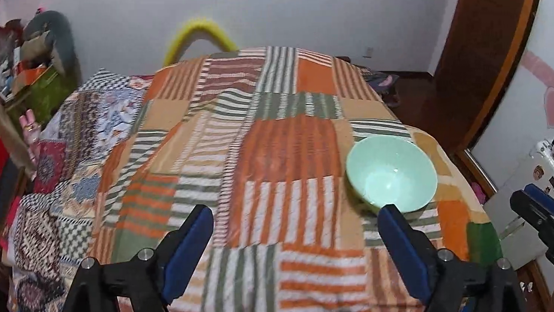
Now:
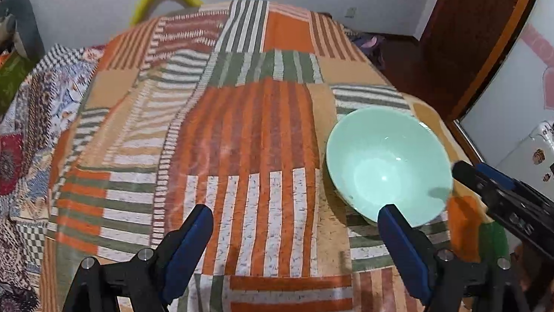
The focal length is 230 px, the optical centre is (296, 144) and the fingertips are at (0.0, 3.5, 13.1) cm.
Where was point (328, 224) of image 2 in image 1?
[348, 214]
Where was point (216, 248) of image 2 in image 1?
[269, 227]
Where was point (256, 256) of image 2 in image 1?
[298, 231]
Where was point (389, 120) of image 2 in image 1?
[393, 145]
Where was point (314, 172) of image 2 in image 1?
[338, 179]
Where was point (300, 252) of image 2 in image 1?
[329, 230]
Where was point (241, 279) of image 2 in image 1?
[288, 245]
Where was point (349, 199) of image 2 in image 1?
[363, 198]
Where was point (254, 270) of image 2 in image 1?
[297, 240]
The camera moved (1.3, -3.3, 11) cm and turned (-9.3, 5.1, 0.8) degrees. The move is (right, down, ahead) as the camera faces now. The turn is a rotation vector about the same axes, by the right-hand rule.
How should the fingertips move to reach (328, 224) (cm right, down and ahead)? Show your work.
Same point in image 1: (348, 214)
Lens distortion: small
With the camera's turn undone = (348, 214) rotated by (9.3, -5.1, -0.8) degrees = (326, 173)
Shift in y = 173 - 224 = -51 px
Pixels from centre = 173 - 144 = 29 px
Depth = (focal length * move down - pixels from centre * move ahead) / shift = (230 * (-3.3) - 29 * 11) / (-51) = (-759 - 319) / (-51) = -1078 / (-51) = 21.1 cm
Right of the camera ~ 3.1 cm
Down from the camera ~ 7.7 cm
Offset = (right, down, depth) - fingertips = (3.1, 7.7, 21.1) - (0.0, 3.5, 13.1) = (3.1, 4.2, 8.0) cm
Between the fingers? no
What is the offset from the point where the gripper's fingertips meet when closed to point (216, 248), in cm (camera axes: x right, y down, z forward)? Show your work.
Same point in image 1: (269, 227)
Lens distortion: too large to triangulate
Depth by eye ~ 18.8 cm
Right of the camera ~ -7.5 cm
Down from the camera ~ 9.6 cm
Offset = (right, down, depth) - fingertips = (-7.5, 9.6, 18.8) - (0.0, 3.5, 13.1) = (-7.5, 6.1, 5.7) cm
Between the fingers? no
